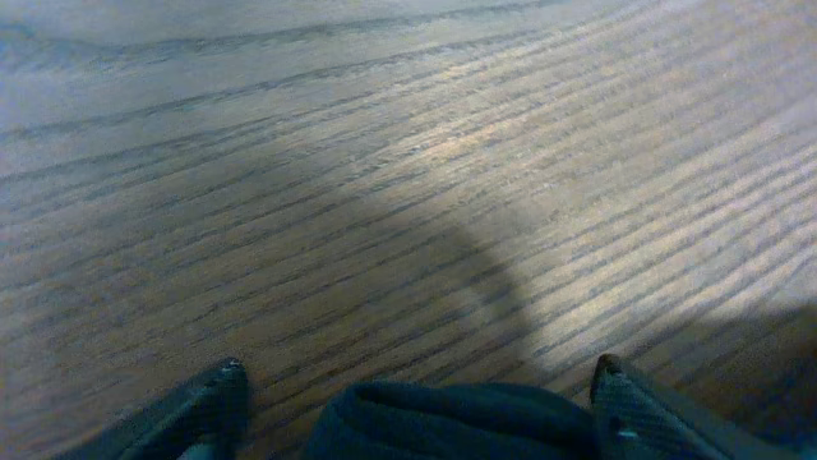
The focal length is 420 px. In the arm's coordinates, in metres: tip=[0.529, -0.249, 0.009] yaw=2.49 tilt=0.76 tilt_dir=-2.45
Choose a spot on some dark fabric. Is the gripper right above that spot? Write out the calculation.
Dark fabric: at (389, 421)
Where the gripper would land: (398, 374)
Error right in the picture: about -0.003 m
Error up in the picture: about -0.011 m
Picture right, in the arm's axes = (cos(yaw), sin(yaw)) = (cos(2.49), sin(2.49)) = (-0.795, 0.606)
Picture up, in the arm's axes = (-sin(yaw), cos(yaw)) = (-0.606, -0.795)
Move = error right * picture right + error up * picture up = -0.003 * (-0.795, 0.606) + (-0.011) * (-0.606, -0.795) = (0.009, 0.007) m
New position = tip + move = (0.529, -0.249) + (0.009, 0.007) = (0.538, -0.242) m
Length of the move = sqrt(0.009^2 + 0.007^2) = 0.011 m
Lined up (within 0.02 m)? 0.011 < 0.02, so yes
